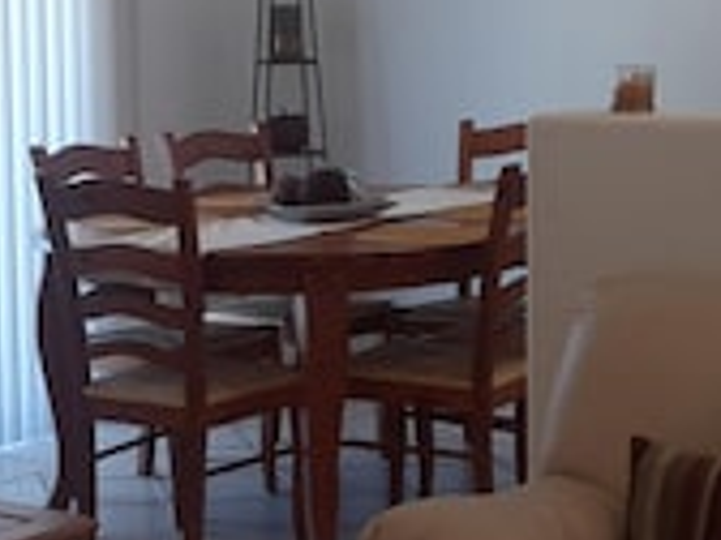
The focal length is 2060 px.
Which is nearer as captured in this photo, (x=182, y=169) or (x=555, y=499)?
(x=555, y=499)

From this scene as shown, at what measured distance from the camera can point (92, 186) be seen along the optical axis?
4.32 m

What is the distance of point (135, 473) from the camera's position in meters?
5.41

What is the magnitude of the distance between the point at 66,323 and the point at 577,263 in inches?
54.1

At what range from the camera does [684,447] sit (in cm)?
312

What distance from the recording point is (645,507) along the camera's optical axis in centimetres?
302

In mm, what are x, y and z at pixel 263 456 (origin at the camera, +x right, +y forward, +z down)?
(-237, 5058, 454)

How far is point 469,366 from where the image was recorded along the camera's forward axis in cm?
468

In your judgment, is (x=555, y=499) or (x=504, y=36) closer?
(x=555, y=499)

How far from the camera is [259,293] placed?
4.41 m

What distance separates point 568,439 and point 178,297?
147cm

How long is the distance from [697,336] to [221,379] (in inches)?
62.1

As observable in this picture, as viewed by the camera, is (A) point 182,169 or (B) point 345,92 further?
(B) point 345,92

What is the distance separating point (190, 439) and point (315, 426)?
0.91 ft

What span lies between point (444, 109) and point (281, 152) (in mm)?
517

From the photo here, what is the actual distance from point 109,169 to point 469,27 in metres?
1.66

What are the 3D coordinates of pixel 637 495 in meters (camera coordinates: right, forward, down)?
(0.39, 3.05, 0.32)

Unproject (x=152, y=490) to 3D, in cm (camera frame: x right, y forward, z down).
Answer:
(-53, 522, 56)

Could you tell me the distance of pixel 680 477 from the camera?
3.01m

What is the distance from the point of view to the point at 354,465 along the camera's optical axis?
555cm

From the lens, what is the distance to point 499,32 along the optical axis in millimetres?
6289

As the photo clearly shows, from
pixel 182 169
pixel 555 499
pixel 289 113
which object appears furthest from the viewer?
pixel 289 113

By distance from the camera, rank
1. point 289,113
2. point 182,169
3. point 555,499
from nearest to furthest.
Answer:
1. point 555,499
2. point 182,169
3. point 289,113
